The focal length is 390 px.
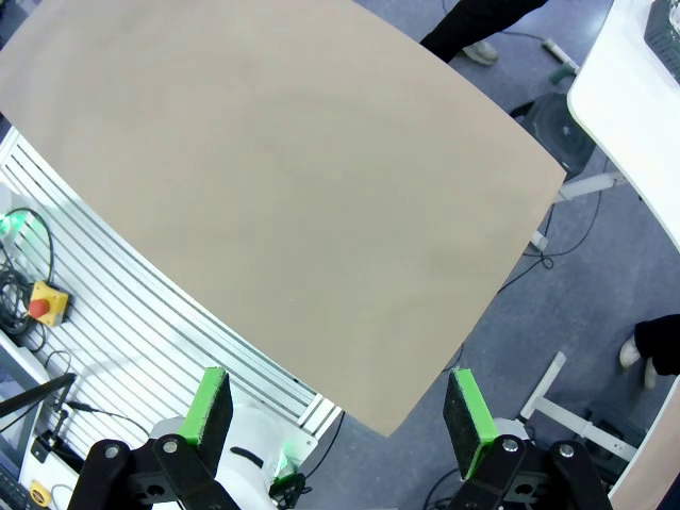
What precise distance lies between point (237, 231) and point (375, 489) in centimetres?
144.3

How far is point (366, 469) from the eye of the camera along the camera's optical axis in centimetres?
149.7

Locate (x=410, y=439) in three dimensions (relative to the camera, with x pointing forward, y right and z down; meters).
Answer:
(1.515, 0.304, 0.794)

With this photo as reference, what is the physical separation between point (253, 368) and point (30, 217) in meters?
0.63

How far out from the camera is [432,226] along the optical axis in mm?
622

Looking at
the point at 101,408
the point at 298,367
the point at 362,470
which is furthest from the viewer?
the point at 362,470

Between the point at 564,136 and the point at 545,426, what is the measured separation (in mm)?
1322

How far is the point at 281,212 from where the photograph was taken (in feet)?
1.97

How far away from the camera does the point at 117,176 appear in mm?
577

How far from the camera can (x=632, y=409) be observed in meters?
1.62

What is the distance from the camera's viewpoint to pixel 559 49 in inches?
62.61

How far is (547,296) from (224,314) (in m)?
1.53

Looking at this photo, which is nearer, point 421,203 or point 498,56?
point 421,203

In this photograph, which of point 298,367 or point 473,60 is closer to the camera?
point 298,367

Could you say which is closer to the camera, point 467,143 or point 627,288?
point 467,143

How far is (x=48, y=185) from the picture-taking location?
69.3 centimetres

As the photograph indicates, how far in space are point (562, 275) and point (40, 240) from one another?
1.96 metres

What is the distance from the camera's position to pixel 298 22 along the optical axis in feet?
2.02

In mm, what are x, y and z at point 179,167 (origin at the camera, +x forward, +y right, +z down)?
(588, -265, -145)

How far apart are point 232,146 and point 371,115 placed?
0.778 ft

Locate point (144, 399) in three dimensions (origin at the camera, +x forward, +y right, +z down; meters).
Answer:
(0.697, -0.413, 0.302)

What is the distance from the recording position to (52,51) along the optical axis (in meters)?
0.57

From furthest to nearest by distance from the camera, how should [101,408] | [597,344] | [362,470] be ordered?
[597,344] > [362,470] > [101,408]
